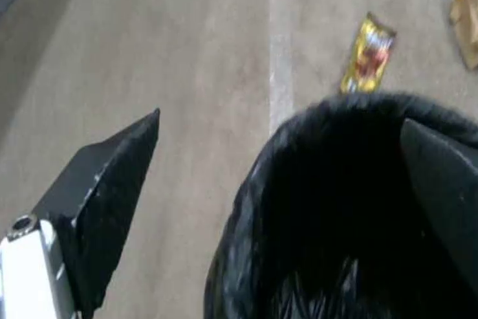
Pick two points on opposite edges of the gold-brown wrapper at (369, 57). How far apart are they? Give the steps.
Physical size ≈ 7.9 cm
Edge pixels: (351, 51), (387, 63)
Apparent size = √((387 − 351)² + (63 − 51)²) = 38 px
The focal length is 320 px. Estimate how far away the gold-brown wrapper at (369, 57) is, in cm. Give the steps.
Depth = focal length × physical size ÷ apparent size = 320 × 7.9 ÷ 38 = 66.5 cm
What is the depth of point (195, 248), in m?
0.474
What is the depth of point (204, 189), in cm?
51.9
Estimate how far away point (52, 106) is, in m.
0.555
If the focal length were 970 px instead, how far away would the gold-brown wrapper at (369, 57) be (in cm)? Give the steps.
Depth = focal length × physical size ÷ apparent size = 970 × 7.9 ÷ 38 = 201.7 cm
